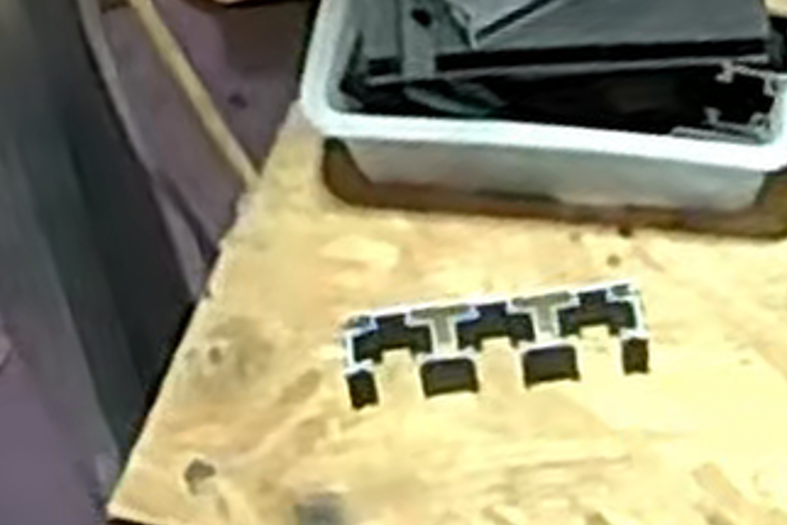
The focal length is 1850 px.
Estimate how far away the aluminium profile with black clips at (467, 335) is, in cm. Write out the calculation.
Edge pixels: (344, 362), (647, 325)
True size ≈ 14.0 cm
Size in the image = sqrt((647 - 344)^2 + (362 - 325)^2) = 305 px
Distance from the camera = focal length * true size / size in the image = 1850 * 14.0 / 305 = 84.9 cm
